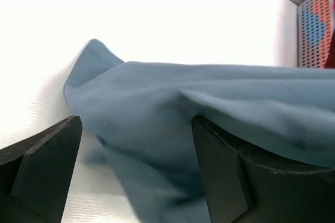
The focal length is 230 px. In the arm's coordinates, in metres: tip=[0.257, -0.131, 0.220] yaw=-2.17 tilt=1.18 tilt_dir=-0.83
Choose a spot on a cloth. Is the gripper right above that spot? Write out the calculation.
Cloth: at (191, 104)
Going straight down, the gripper lands at: (69, 137)
Gap right in the image ~ 0.032 m
Gap up in the image ~ 0.011 m
Image right, in the arm's axes = (cos(yaw), sin(yaw)) = (cos(-2.17), sin(-2.17)) = (-0.564, -0.826)
Image up, in the arm's axes = (-sin(yaw), cos(yaw)) = (0.826, -0.564)
Move = gap right * image right + gap up * image up = 0.032 * (-0.564, -0.826) + 0.011 * (0.826, -0.564) = (-0.009, -0.033) m
New position = tip + move = (0.257, -0.131) + (-0.009, -0.033) = (0.248, -0.164) m
Length of the move = sqrt((-0.009)**2 + (-0.033)**2) = 0.034 m
Lined up (within 0.02 m)? 0.034 >= 0.02, so no
